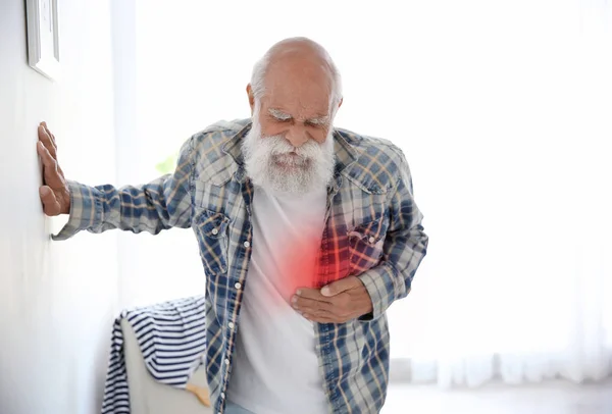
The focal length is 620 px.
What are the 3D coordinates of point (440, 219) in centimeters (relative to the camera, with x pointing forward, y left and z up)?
(339, -73, -7)

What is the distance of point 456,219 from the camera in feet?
11.2

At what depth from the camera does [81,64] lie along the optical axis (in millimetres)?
1894

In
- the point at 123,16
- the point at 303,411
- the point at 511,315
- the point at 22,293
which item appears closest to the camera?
the point at 22,293

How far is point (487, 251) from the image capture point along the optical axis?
3.44m

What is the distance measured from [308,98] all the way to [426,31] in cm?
210

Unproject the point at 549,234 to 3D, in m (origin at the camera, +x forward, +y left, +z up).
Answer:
(3.46, -1.35, -0.15)

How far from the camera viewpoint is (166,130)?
3076 mm

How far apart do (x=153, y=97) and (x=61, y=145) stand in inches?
60.4

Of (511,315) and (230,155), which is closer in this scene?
(230,155)

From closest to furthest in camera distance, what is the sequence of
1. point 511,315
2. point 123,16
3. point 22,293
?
1. point 22,293
2. point 123,16
3. point 511,315

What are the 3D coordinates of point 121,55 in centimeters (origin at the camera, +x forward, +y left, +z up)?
(295, 87, 72)

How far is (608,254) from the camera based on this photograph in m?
3.47

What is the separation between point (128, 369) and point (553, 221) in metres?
2.41

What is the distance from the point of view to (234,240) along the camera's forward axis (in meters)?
1.44

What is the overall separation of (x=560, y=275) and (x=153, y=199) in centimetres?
267

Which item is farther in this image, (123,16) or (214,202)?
(123,16)

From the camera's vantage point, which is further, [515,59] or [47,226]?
[515,59]

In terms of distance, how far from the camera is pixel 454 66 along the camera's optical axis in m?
3.33

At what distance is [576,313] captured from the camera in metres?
3.45

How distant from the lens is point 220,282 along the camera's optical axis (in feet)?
4.83

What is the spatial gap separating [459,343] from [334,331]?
2.19 metres

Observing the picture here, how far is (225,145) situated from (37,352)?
63cm
